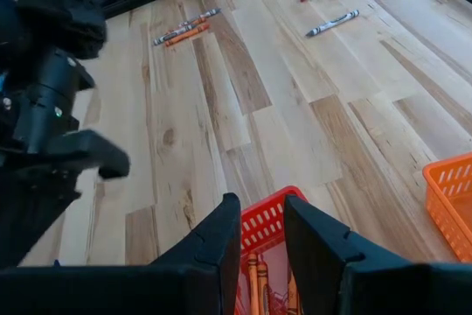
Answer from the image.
Does the gripper lie to the left of the orange basket seen at (x=469, y=193)?
[1] No [2] Yes
Answer: 2
Does the gripper overshoot the orange crayon seen at (x=253, y=281) with its fingertips when it advances 0.07 m in its pointing direction?
[1] No [2] Yes
Answer: 1
Considering only down and up in the image, which one backs the gripper off from the orange crayon seen at (x=253, y=281)?
[1] down [2] up
Answer: 2
would the gripper's fingertips end up short of the orange basket seen at (x=469, y=193) after going 0.3 m forward?
[1] Yes [2] No
Answer: 2
